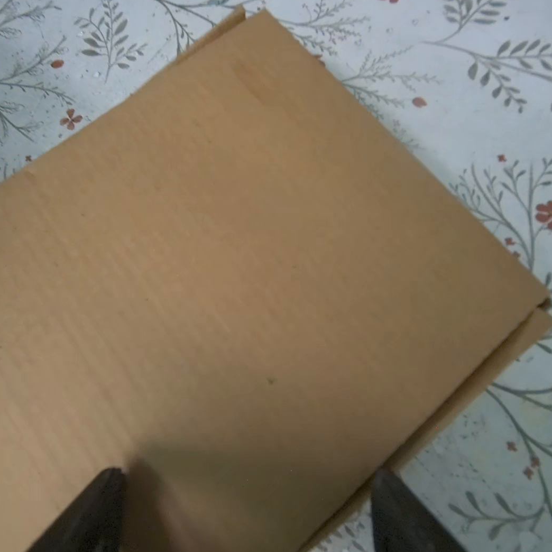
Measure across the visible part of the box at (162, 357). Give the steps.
True size ~ 14.4 cm
Endpoints: (6, 181), (319, 534)
Apparent size = sqrt((319 - 6)**2 + (534 - 181)**2) = 472 px
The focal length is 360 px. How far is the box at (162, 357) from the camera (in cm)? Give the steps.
Depth = focal length * true size / apparent size = 360 * 14.4 / 472 = 11.0 cm
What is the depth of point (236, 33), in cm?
14.0
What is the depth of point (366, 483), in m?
0.101
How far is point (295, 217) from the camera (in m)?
0.119
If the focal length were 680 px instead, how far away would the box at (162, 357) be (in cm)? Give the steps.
Depth = focal length * true size / apparent size = 680 * 14.4 / 472 = 20.7 cm
